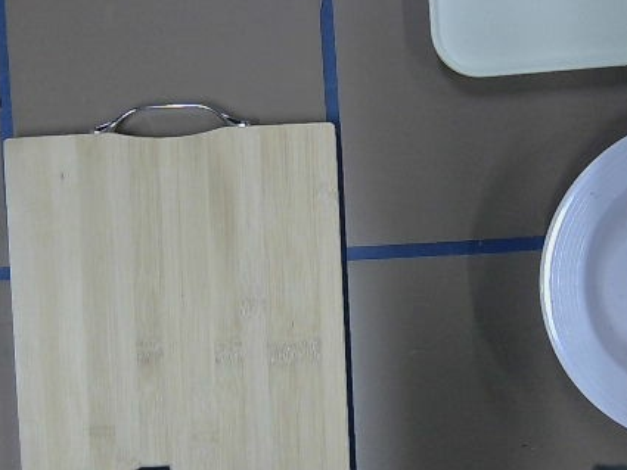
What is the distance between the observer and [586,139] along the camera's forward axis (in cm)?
48.3

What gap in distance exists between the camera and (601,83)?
1.578 ft

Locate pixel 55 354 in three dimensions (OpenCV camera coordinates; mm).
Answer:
(-191, 88, 507)

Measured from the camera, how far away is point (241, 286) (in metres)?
0.497

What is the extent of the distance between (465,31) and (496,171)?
10.1 centimetres

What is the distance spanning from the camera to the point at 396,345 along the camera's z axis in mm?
497

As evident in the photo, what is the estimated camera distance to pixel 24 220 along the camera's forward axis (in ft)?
1.663

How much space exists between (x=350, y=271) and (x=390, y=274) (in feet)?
0.095

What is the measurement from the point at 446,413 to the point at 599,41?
11.25 inches

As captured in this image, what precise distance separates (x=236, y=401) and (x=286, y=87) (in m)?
0.232

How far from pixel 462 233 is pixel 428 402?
0.414ft

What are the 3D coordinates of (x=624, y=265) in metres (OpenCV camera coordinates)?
(0.218, 0.022, 0.476)

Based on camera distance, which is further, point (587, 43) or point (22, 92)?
point (22, 92)

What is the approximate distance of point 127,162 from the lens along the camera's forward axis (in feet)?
1.643

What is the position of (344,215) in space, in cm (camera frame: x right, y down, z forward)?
(2.3, -1.4, 49.7)

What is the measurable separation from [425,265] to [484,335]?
66 millimetres

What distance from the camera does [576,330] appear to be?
1.498 ft

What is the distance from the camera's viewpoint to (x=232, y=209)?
496mm

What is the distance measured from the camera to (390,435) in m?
0.500
